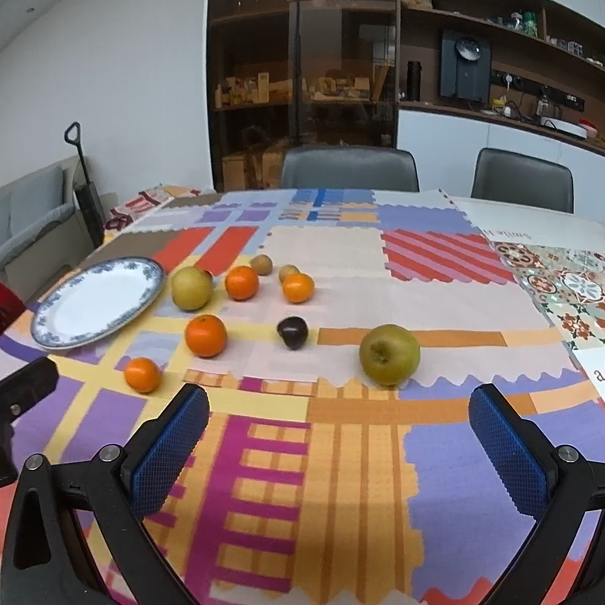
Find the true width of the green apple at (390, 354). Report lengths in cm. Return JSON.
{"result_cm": 4.8}

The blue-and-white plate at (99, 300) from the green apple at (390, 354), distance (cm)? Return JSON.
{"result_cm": 37.3}

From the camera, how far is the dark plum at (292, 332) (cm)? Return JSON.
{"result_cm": 27.6}

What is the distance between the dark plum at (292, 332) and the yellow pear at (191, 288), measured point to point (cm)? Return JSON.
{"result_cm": 12.6}

